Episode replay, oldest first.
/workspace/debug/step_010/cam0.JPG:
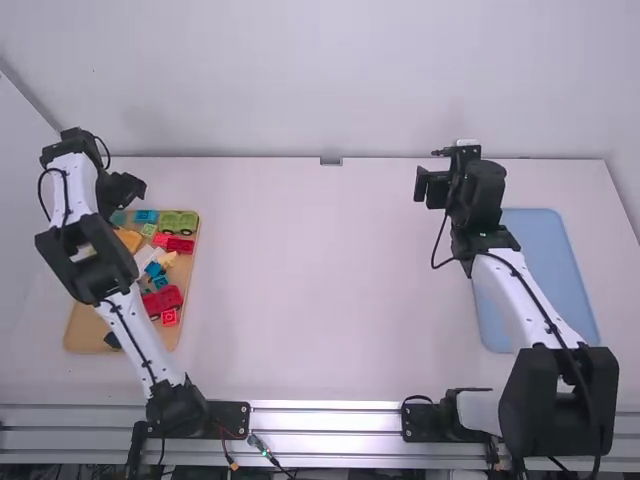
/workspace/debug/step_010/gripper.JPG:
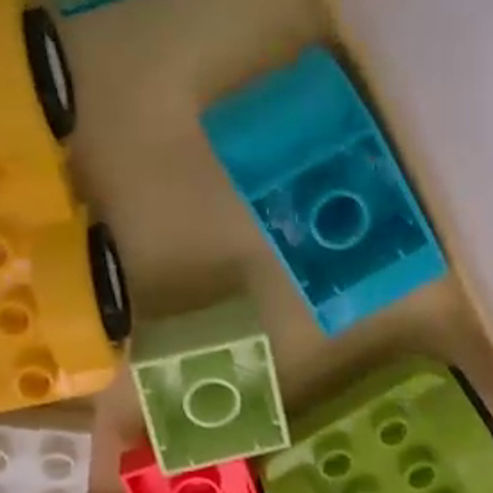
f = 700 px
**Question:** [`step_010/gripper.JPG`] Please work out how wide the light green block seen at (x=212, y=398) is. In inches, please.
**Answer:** It measures about 1.3 in.

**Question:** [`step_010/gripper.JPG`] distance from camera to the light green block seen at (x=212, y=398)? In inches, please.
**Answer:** About 6.6 in from the camera.

